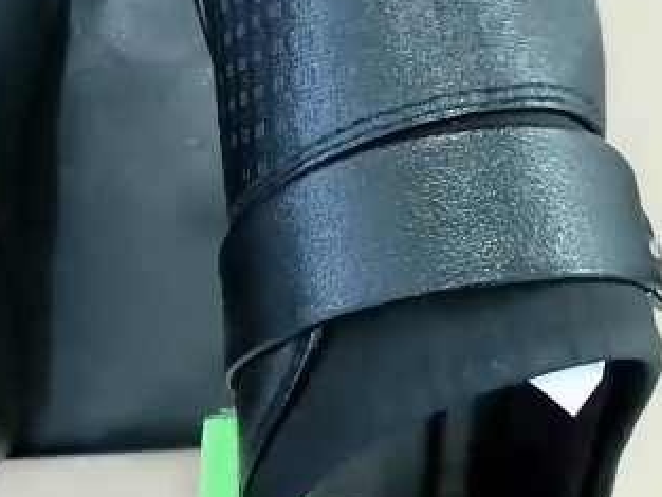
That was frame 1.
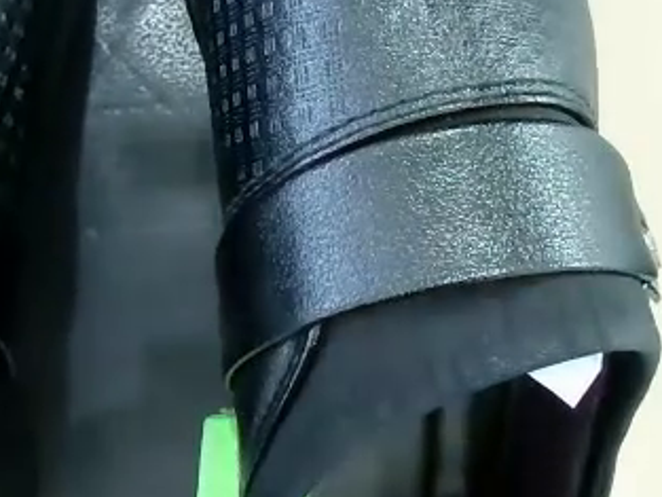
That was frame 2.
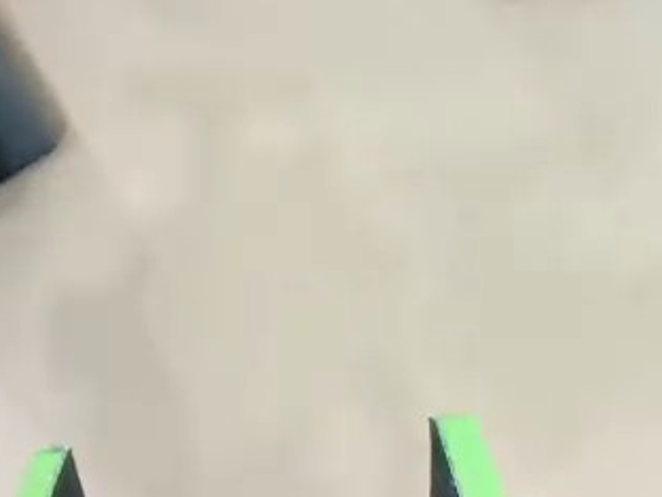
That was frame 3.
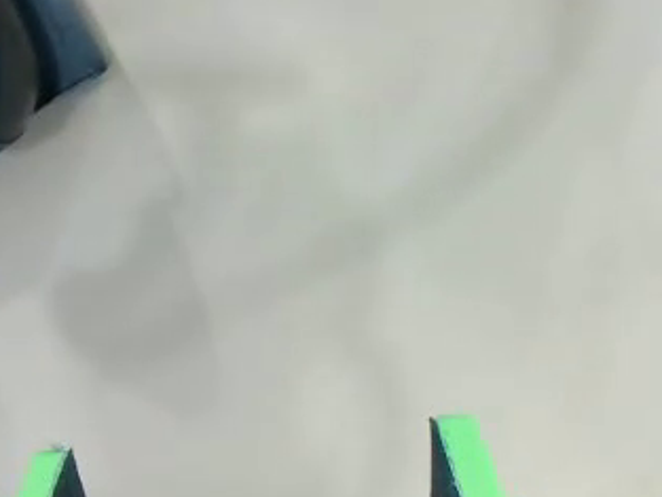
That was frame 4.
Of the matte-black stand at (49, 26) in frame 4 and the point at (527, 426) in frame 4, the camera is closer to the matte-black stand at (49, 26) in frame 4.
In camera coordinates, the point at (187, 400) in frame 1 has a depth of 0.282 m.
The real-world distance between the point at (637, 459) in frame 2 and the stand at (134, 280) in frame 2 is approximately 0.227 m.
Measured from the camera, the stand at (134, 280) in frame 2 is 0.211 m away.
